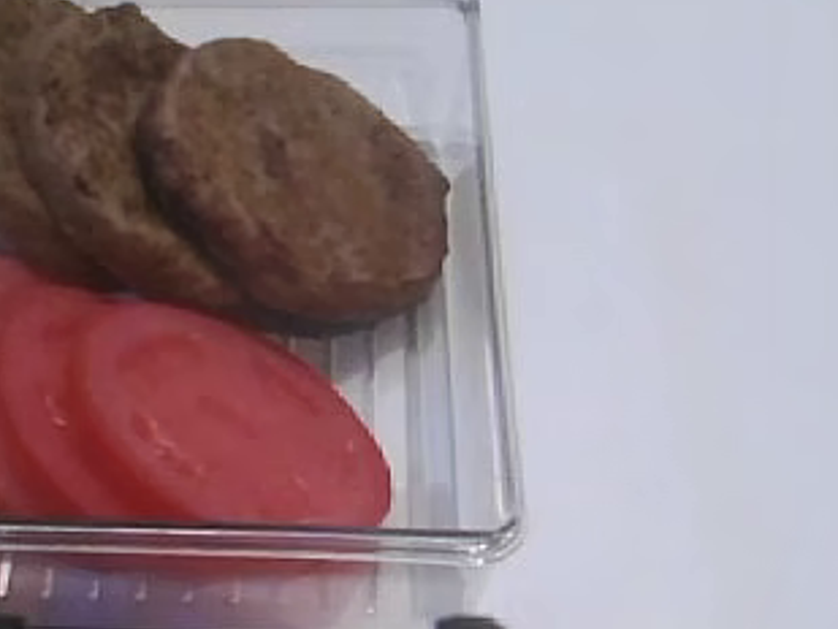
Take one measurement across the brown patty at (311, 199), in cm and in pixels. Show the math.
Actual size ≈ 8.6 cm
Edge pixels: (178, 66), (414, 302)
Apparent size = √((414 - 178)² + (302 - 66)²) = 334 px
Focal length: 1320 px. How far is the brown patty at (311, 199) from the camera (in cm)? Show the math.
Distance = focal length × actual size / apparent size = 1320 × 8.6 / 334 = 34.0 cm
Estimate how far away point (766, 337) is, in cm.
35.7
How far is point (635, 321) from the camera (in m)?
0.362
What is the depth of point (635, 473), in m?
0.331
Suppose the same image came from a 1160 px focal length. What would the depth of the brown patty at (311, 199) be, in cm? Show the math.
Distance = focal length × actual size / apparent size = 1160 × 8.6 / 334 = 29.9 cm
